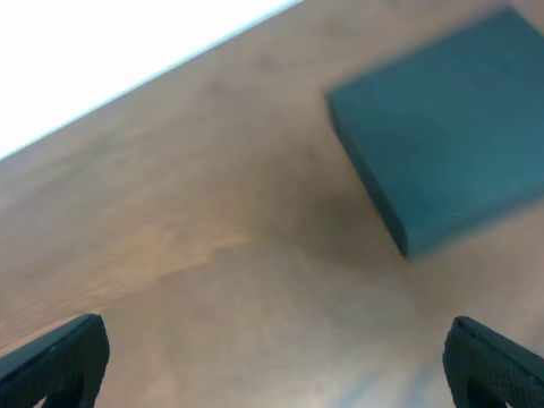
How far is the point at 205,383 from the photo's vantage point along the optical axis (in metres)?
0.39

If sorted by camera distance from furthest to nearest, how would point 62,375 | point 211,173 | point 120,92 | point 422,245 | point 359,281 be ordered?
1. point 120,92
2. point 211,173
3. point 359,281
4. point 422,245
5. point 62,375

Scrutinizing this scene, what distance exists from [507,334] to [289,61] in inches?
16.52

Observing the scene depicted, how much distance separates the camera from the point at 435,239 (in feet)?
1.13

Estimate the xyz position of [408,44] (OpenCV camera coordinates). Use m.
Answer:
(0.177, -0.206, 0.475)

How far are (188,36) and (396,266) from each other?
0.48 m

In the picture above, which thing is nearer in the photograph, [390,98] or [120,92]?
[390,98]

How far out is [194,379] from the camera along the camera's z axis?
1.286ft

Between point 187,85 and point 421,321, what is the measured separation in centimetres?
45.6

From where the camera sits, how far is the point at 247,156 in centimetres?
48.2

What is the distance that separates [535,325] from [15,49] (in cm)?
73.7

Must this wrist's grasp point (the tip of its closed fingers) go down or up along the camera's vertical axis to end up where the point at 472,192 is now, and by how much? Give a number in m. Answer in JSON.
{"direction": "up", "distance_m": 0.044}

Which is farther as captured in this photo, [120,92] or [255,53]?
[120,92]

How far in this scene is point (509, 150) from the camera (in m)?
0.30

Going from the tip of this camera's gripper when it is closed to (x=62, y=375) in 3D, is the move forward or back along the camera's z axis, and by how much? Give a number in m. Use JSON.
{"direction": "back", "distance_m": 0.017}

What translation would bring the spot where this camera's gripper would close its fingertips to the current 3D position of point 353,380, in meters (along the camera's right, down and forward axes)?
(0.078, 0.134, 0.252)

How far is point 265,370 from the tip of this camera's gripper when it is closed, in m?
0.31

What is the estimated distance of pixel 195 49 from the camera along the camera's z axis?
59.6 centimetres

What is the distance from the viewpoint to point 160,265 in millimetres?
457

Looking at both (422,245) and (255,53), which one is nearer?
(422,245)

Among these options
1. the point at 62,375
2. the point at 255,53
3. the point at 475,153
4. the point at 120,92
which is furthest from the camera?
the point at 120,92

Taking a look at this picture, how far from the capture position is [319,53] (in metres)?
0.51

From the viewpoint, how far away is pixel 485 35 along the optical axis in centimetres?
34.9

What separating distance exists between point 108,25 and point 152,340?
0.46 meters

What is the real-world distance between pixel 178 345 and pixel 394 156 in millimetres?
305

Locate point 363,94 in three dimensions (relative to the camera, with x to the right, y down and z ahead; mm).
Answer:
(91, -109, 366)

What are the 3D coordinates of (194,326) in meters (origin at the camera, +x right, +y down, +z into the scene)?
(-0.087, 0.139, 0.414)
